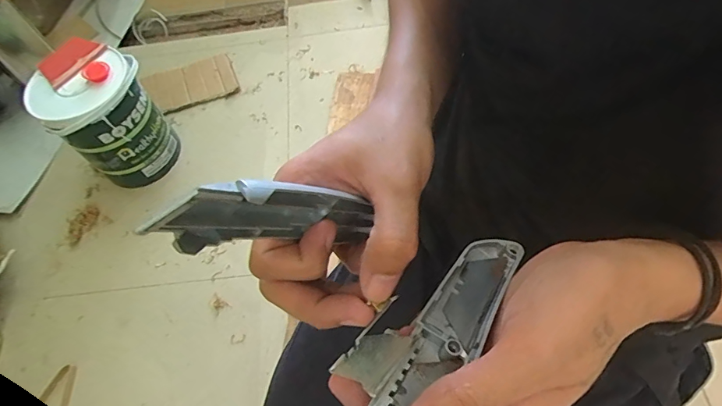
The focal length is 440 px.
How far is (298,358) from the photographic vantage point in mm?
518

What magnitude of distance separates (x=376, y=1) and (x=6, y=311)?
1.001 metres

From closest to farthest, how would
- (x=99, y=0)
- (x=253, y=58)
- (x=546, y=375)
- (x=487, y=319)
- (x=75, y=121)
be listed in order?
(x=546, y=375)
(x=487, y=319)
(x=75, y=121)
(x=253, y=58)
(x=99, y=0)

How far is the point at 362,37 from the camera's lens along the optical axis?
101.2 centimetres

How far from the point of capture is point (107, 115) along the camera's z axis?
0.707 meters

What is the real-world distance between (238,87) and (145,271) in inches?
16.85

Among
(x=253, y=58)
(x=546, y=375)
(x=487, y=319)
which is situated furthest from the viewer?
(x=253, y=58)

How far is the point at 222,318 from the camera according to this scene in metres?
0.731

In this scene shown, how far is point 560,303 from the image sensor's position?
15.6 cm

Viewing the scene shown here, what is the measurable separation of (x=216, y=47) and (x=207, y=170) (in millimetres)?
321

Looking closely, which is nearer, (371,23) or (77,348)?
(77,348)

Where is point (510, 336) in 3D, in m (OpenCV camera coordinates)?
(0.054, 0.048, 0.158)

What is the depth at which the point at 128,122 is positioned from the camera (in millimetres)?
754

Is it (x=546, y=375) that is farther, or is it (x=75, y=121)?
(x=75, y=121)

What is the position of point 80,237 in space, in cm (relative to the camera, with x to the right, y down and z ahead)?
(-54.0, 6.7, 84.4)

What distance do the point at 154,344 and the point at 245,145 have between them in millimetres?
408

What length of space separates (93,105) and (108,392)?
457 millimetres

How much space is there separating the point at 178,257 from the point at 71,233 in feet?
0.798

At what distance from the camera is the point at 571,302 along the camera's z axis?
6.11 inches

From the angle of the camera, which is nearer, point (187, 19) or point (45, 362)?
point (45, 362)

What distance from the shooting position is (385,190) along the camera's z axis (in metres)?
0.184

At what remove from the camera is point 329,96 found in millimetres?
937

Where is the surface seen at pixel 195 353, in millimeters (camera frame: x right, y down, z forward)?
(-267, 242, 706)
